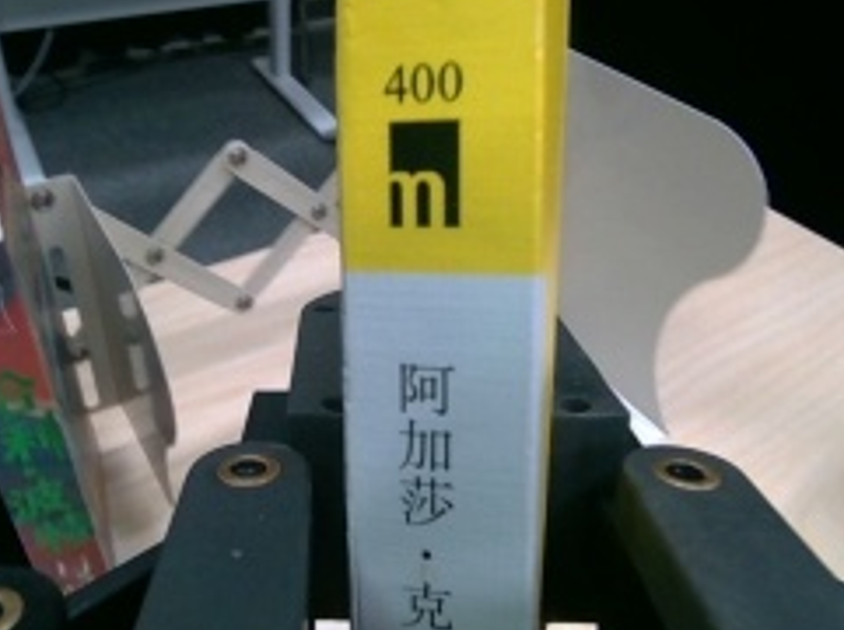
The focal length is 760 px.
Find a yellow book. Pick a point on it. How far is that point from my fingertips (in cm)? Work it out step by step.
Where the fingertips would meet: pixel (421, 365), depth ≈ 11.4 cm
Yellow book: pixel (453, 12), depth ≈ 5.8 cm
Ahead = object depth - fingertip depth = 5.8 - 11.4 = -5.6 cm
Right of the fingertips ≈ -0.2 cm
Down from the fingertips ≈ -3.1 cm
Total distance = sqrt(ahead^2 + right^2 + down^2) = sqrt((-5.6)^2 + (-0.2)^2 + (-3.1)^2) = 6.4 cm
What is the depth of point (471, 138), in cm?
6.0
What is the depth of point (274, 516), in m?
0.07
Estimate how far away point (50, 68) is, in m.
2.12
